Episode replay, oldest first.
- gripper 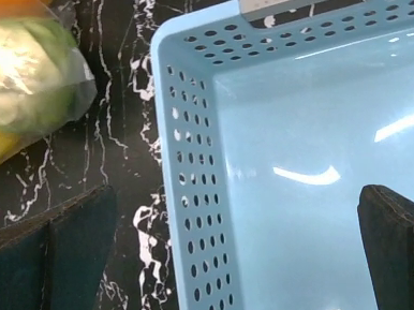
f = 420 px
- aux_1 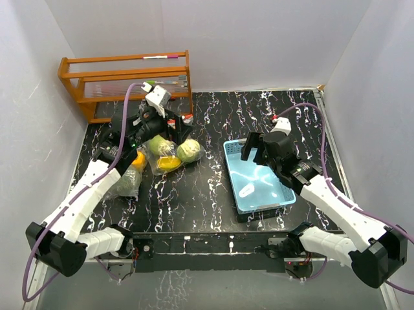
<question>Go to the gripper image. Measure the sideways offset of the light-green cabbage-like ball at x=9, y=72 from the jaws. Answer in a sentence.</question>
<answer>The side-to-side move that centers the gripper on the light-green cabbage-like ball at x=9, y=72 is 0.174 metres to the left.</answer>
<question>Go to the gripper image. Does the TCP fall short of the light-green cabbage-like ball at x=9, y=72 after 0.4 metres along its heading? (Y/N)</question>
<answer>N.</answer>
